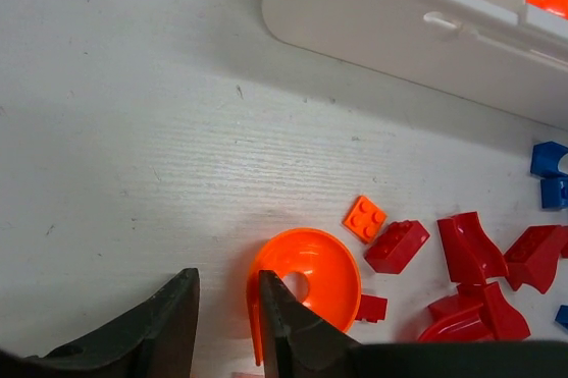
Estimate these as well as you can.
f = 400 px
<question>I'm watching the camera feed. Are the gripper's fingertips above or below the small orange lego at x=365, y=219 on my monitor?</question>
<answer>Below.</answer>
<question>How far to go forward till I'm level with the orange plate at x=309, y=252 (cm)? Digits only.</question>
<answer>1.6</answer>
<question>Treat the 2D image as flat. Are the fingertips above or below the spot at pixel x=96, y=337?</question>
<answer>Above.</answer>
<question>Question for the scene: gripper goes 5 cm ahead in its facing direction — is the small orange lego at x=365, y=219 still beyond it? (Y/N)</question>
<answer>N.</answer>
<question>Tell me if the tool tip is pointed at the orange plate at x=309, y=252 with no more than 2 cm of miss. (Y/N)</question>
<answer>N.</answer>
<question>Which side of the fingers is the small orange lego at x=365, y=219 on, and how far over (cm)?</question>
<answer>5.8 to the right</answer>
